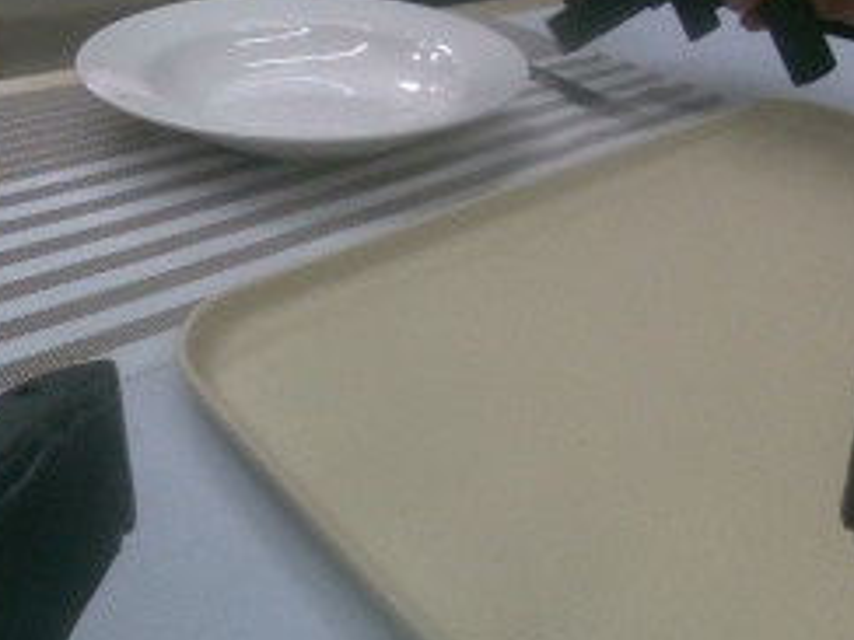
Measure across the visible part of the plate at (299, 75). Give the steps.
True size ≈ 20.2 cm
Edge pixels: (82, 75), (526, 75)
Size in the image = 526 − 82 = 444 px
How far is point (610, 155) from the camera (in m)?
0.346
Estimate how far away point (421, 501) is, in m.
0.192
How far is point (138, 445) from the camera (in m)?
0.206
